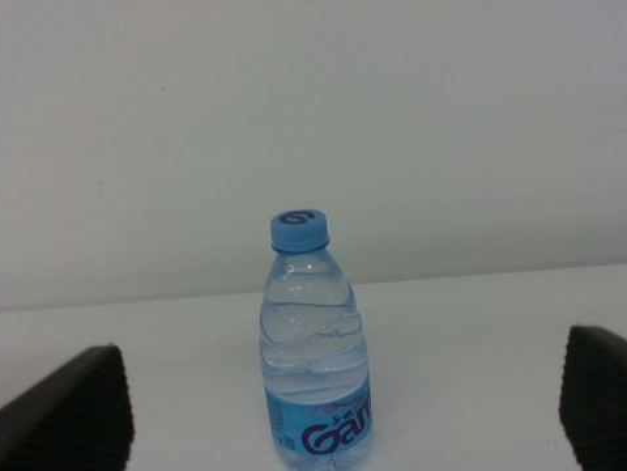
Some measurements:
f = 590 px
(1) How far does point column 298, row 69 lie from the point of view of this shot?
Solution: Approx. 569 millimetres.
(2) What's the additional depth of point column 487, row 152 compared with point column 63, row 403?
Solution: Approx. 509 millimetres.
(3) What distance is point column 48, row 323 from the camera at?
Solution: Approx. 571 millimetres.
